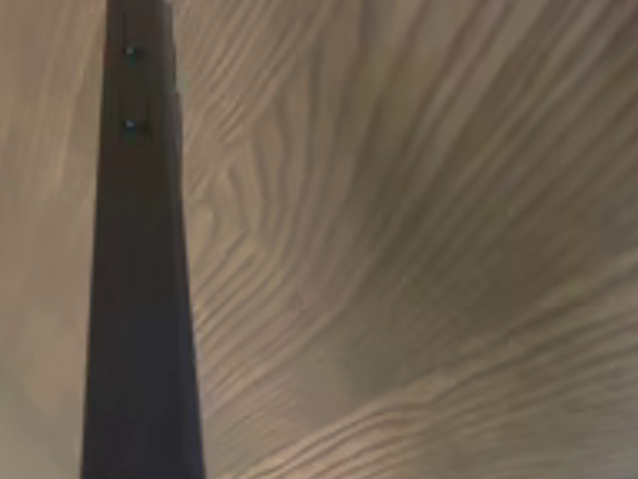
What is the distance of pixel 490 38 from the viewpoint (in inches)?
13.55

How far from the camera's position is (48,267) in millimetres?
700

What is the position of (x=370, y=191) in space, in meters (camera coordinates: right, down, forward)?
(0.018, -0.017, 0.423)

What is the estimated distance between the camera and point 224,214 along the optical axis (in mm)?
507

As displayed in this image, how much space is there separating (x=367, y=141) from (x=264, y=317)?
15.1 cm

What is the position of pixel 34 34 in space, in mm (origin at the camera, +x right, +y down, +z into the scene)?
(-144, -102, 543)

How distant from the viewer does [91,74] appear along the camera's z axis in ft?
1.72

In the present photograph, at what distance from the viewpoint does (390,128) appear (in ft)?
1.30

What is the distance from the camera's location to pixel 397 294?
1.459ft

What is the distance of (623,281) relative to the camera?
1.173ft

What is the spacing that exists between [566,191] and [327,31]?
0.332 feet

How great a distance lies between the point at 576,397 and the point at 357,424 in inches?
5.79

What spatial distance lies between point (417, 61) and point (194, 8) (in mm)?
112

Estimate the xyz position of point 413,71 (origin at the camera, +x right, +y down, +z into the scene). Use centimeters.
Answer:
(3.0, -5.5, 37.4)

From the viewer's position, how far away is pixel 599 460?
16.17 inches

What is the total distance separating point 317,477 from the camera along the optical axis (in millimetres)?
587
